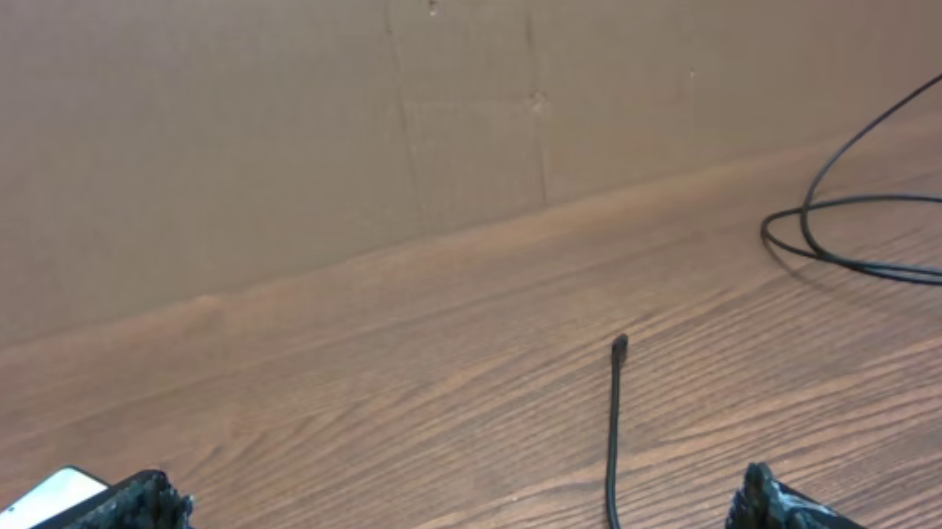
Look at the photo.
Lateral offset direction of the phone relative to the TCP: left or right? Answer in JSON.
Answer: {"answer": "left"}
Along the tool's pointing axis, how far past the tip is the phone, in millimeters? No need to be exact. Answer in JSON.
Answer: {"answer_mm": 197}
